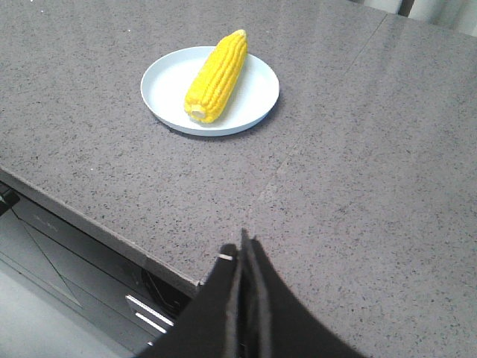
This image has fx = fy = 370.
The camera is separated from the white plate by 0.51 m.
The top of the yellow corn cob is 0.05 m above the work surface.
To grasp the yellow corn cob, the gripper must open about 0.05 m.
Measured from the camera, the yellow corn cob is 0.44 m away.
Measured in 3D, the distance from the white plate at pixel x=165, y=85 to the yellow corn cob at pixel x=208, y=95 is 0.10 m.
